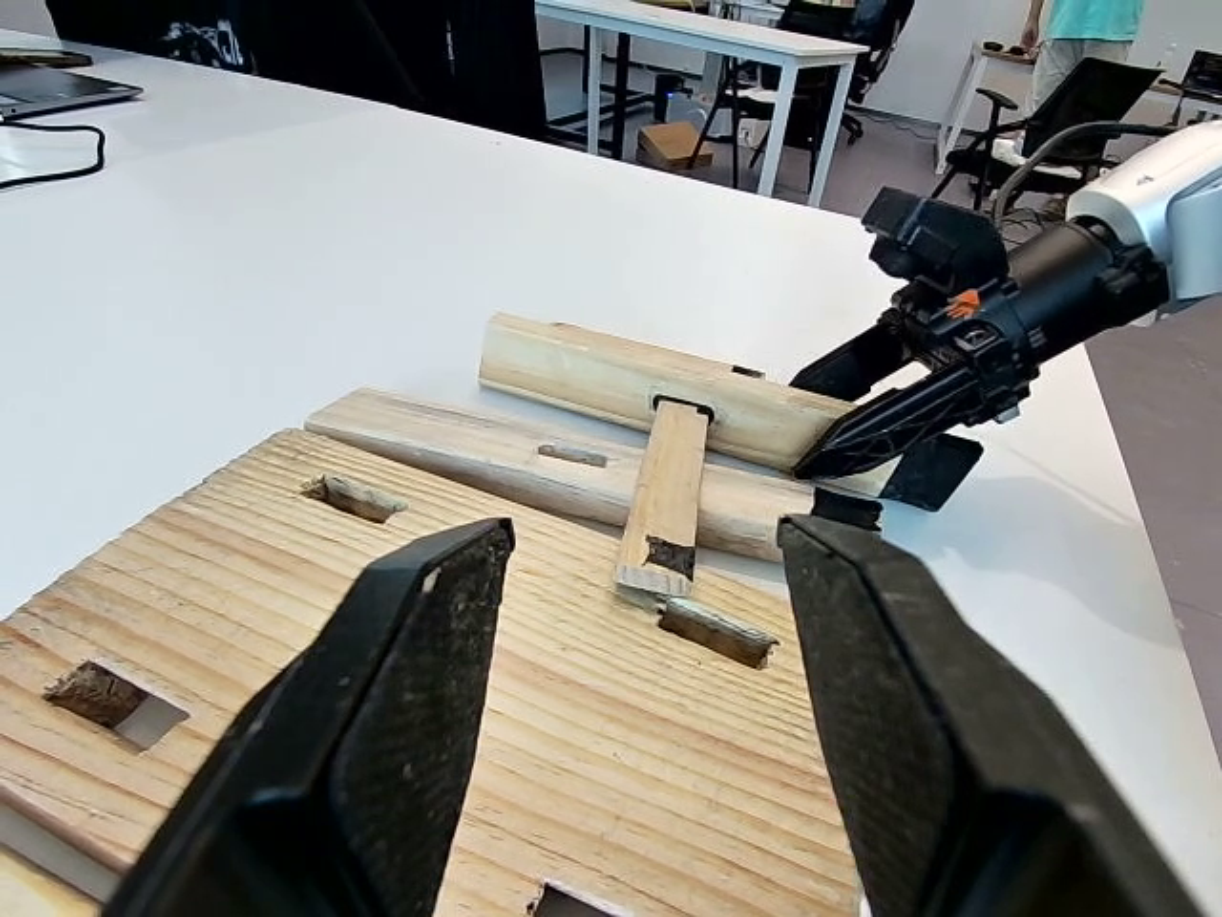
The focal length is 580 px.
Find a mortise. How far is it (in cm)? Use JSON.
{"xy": [354, 497], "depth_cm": 22.0}
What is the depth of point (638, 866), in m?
0.134
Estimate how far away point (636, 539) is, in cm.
20.6
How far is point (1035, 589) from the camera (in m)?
0.253
